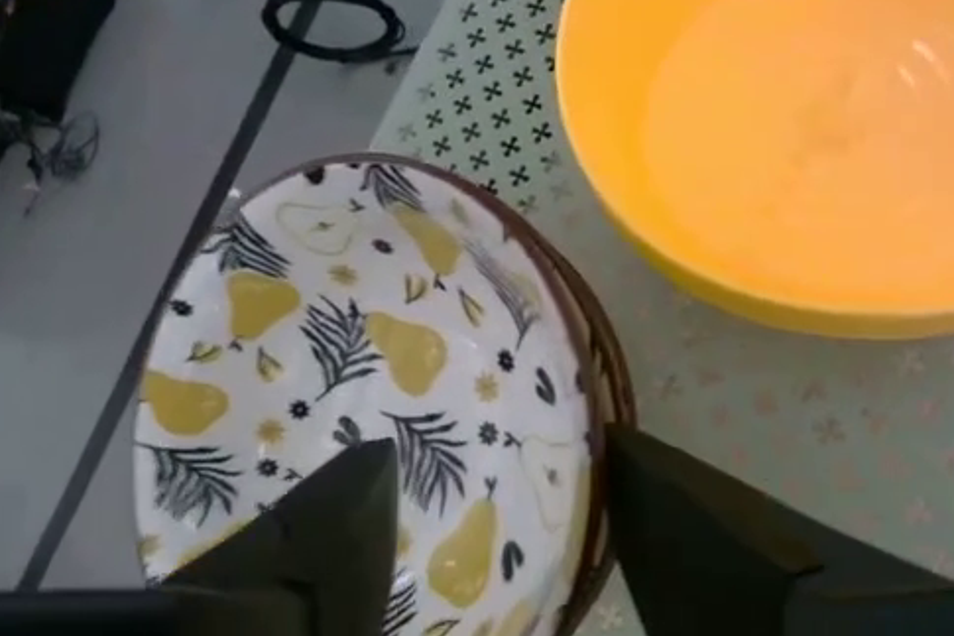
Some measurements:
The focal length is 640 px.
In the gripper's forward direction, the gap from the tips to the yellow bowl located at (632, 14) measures 7.3 cm.
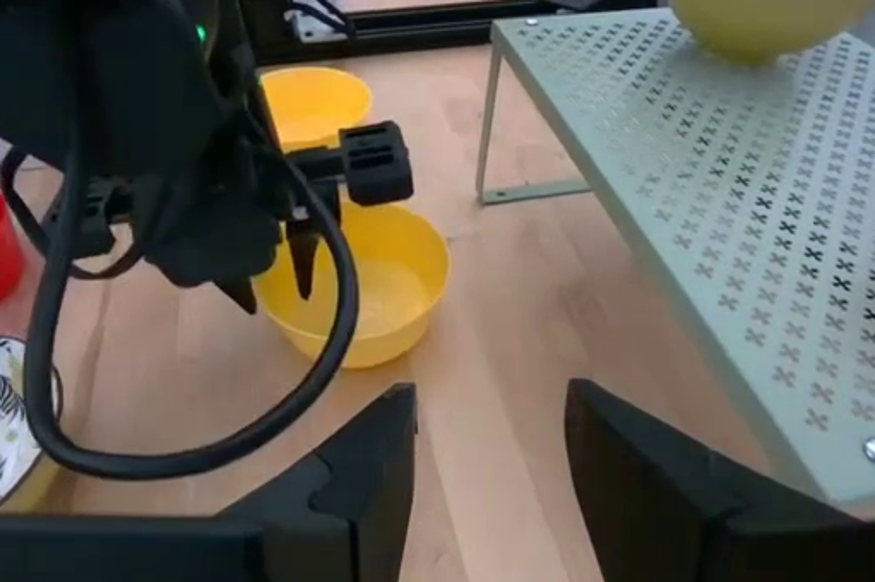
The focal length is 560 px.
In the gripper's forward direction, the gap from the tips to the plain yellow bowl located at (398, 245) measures 27.2 cm.
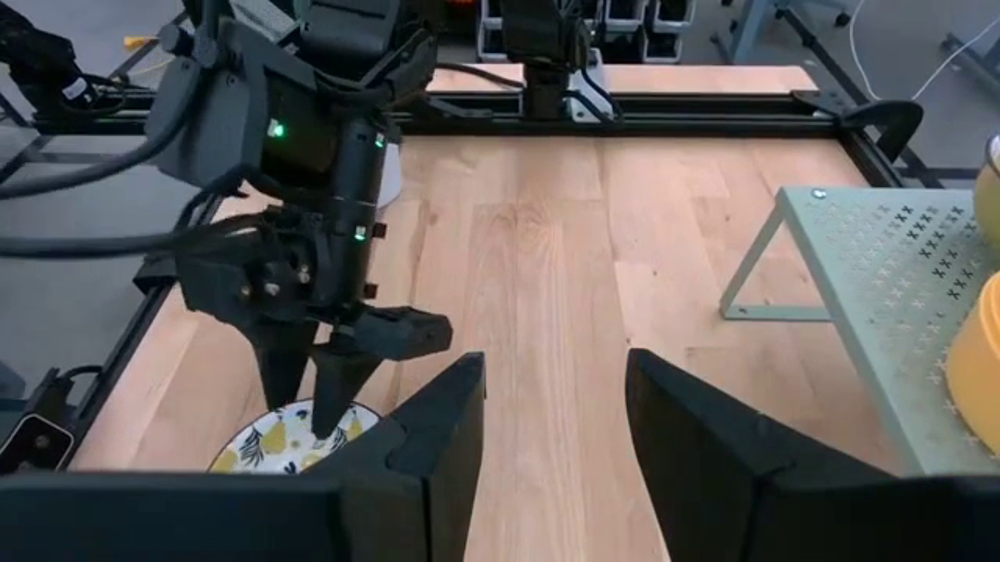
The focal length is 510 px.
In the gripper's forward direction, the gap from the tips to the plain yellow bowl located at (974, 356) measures 10.0 cm.
